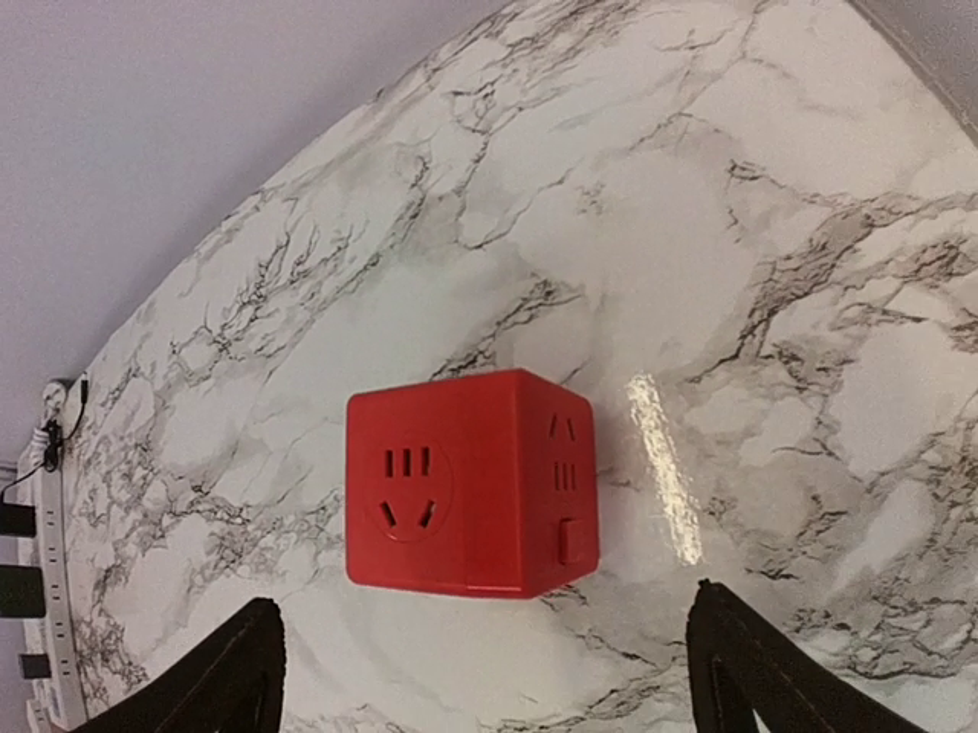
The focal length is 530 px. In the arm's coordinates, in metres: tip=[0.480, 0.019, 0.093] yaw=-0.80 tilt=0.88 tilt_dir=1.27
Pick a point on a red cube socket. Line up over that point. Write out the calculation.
Red cube socket: at (466, 484)
Where the gripper would land: (574, 593)
Gap right in the image ≈ -0.017 m
Gap up in the image ≈ 0.031 m
Image right, in the arm's axes = (cos(yaw), sin(yaw)) = (cos(-0.80), sin(-0.80)) = (0.697, -0.717)
Image up, in the arm's axes = (-sin(yaw), cos(yaw)) = (0.717, 0.697)
Move = gap right × image right + gap up × image up = -0.017 × (0.697, -0.717) + 0.031 × (0.717, 0.697) = (0.010, 0.034) m
Target = tip + move = (0.480, 0.019) + (0.010, 0.034) = (0.490, 0.053) m
Length of the move = √(0.010² + 0.034²) = 0.035 m
Lined up before moving (within 0.02 m)? 0.035 ≥ 0.02, so no
